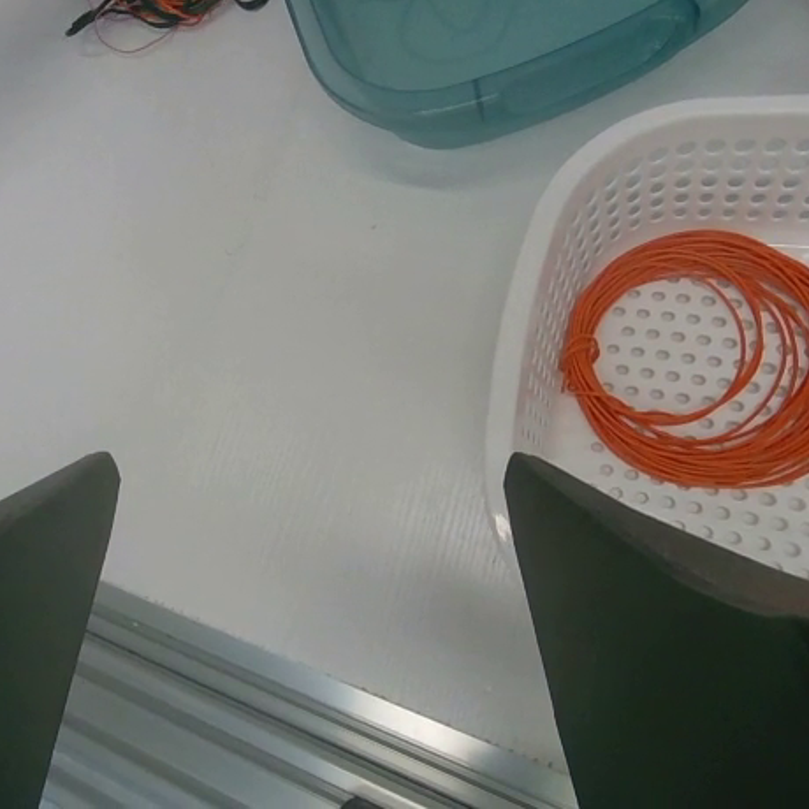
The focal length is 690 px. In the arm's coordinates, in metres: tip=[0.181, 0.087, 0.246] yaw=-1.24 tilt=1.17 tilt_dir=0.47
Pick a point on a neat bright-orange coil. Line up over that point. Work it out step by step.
Neat bright-orange coil: pixel (769, 449)
Spot straight below the gripper: (449, 541)
Gap right in the image ≈ 0.156 m
Gap up in the image ≈ 0.038 m
Image right, in the arm's axes = (cos(yaw), sin(yaw)) = (cos(-1.24), sin(-1.24)) = (0.325, -0.946)
Image up, in the arm's axes = (-sin(yaw), cos(yaw)) = (0.946, 0.325)
Move = gap right × image right + gap up × image up = 0.156 × (0.325, -0.946) + 0.038 × (0.946, 0.325) = (0.087, -0.135) m
New position = tip + move = (0.181, 0.087) + (0.087, -0.135) = (0.268, -0.048) m
Distance to move = √(0.087² + (-0.135)²) = 0.161 m
Already lined up (within 0.02 m)? 0.161 ≥ 0.02, so no
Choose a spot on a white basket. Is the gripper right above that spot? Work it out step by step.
White basket: pixel (776, 171)
Spot straight below the gripper: (449, 541)
Gap right in the image ≈ 0.166 m
Gap up in the image ≈ 0.160 m
Image right, in the arm's axes = (cos(yaw), sin(yaw)) = (cos(-1.24), sin(-1.24)) = (0.325, -0.946)
Image up, in the arm's axes = (-sin(yaw), cos(yaw)) = (0.946, 0.325)
Move = gap right × image right + gap up × image up = 0.166 × (0.325, -0.946) + 0.160 × (0.946, 0.325) = (0.205, -0.105) m
New position = tip + move = (0.181, 0.087) + (0.205, -0.105) = (0.386, -0.018) m
Distance to move = √(0.205² + (-0.105)²) = 0.230 m
Lined up (within 0.02 m)? 0.230 ≥ 0.02, so no
